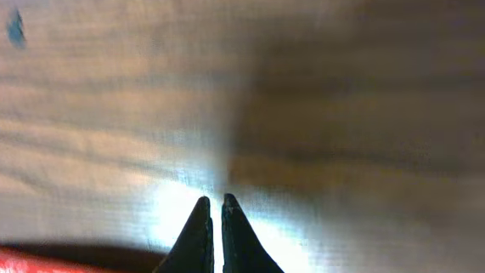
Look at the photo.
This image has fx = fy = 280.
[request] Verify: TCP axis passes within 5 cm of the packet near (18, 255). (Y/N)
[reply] N
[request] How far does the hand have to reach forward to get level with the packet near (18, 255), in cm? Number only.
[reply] 2.9
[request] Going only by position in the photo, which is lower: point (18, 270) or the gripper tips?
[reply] point (18, 270)
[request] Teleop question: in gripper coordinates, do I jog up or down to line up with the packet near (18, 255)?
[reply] down
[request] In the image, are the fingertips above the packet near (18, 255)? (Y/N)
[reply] Y
